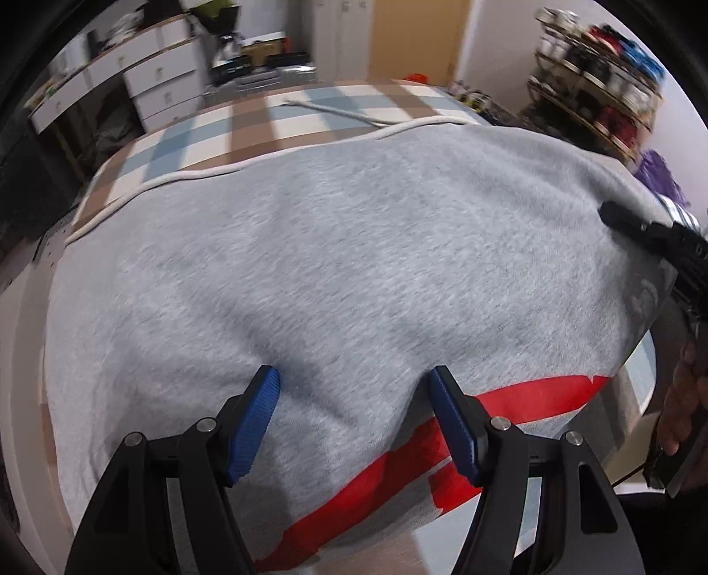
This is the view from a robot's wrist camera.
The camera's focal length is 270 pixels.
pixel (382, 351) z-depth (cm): 12.3
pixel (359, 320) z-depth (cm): 12.7
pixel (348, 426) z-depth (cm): 11.2
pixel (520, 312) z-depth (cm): 13.8
